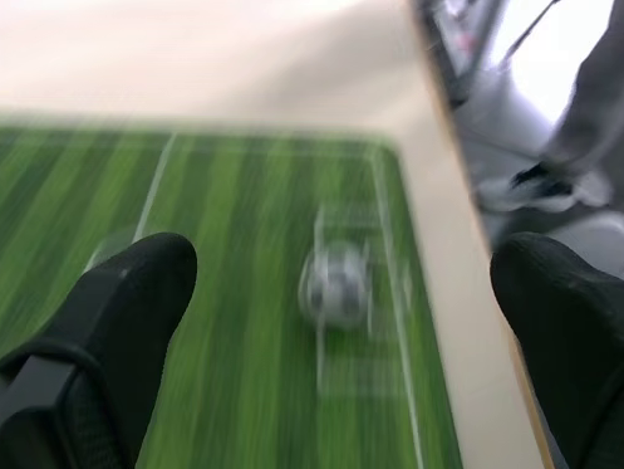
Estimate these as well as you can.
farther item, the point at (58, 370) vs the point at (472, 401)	The point at (472, 401)
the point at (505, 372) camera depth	17.6 cm
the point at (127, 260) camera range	8.4 cm
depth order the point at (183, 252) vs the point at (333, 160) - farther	The point at (333, 160)
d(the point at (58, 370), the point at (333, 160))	20.1 cm
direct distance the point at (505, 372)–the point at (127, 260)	14.3 cm
